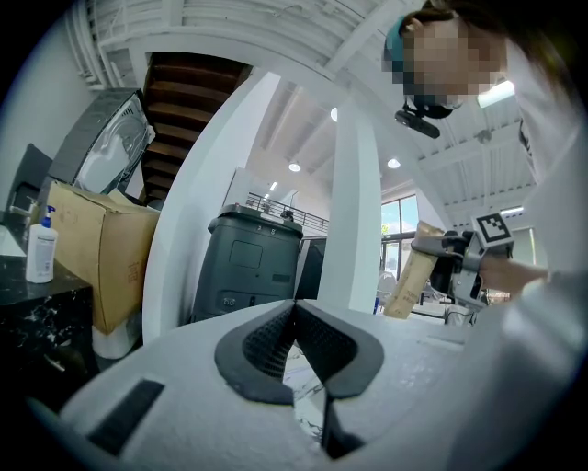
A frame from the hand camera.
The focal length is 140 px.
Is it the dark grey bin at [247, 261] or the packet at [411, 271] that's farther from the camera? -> dark grey bin
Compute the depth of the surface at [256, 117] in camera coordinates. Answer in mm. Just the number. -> 1577
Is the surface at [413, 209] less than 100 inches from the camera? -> No.
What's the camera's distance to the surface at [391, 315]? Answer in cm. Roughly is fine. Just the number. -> 20
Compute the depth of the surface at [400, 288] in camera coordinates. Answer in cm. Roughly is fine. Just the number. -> 21
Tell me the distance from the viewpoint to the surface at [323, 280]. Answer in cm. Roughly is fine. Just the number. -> 75
